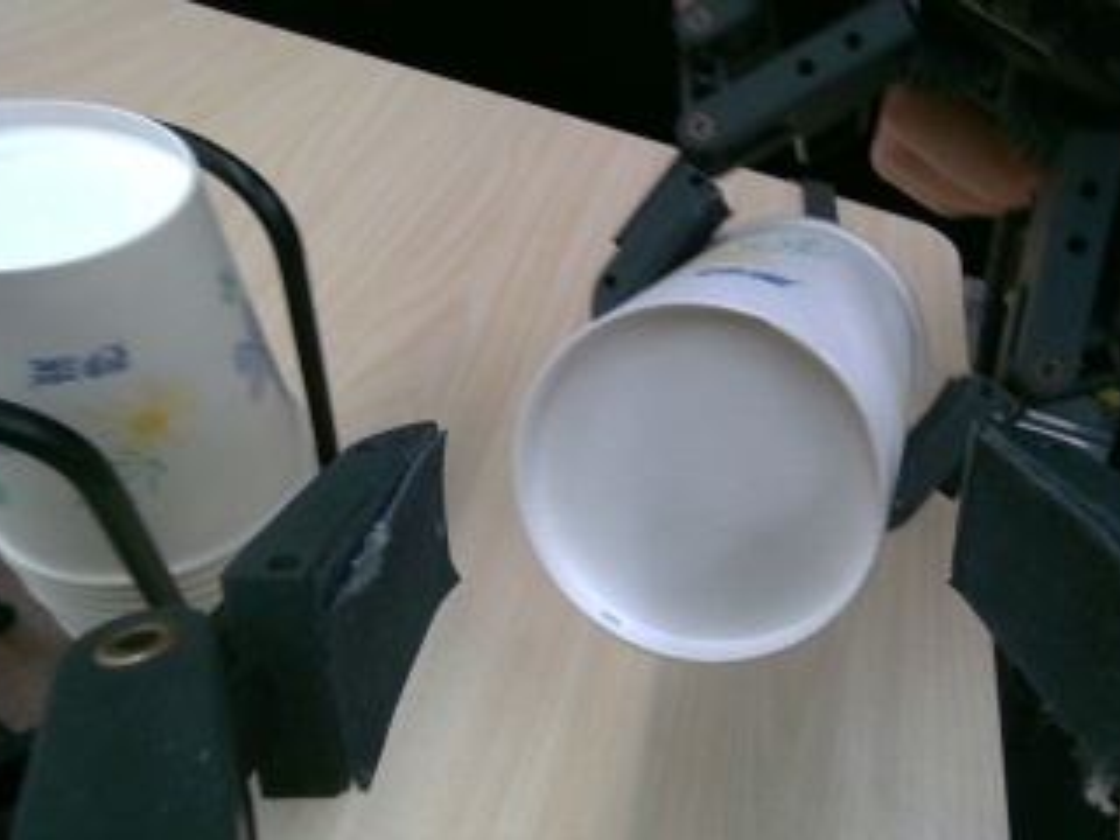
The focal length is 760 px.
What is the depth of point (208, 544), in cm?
17.5
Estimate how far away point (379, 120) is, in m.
0.429
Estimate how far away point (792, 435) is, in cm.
10.3
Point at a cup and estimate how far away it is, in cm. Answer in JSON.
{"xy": [715, 418], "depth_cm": 10.6}
